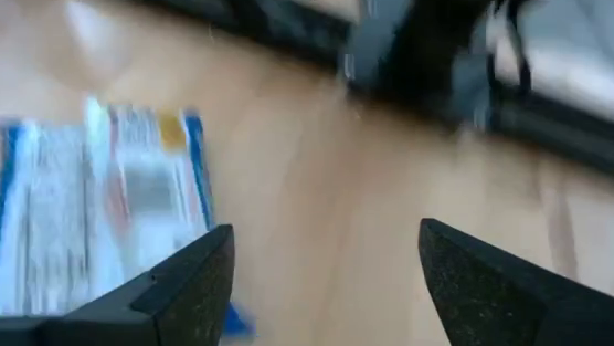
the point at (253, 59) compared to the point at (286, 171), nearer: The point at (286, 171).
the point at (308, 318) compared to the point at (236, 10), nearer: The point at (308, 318).
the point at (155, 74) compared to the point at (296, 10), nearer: The point at (155, 74).
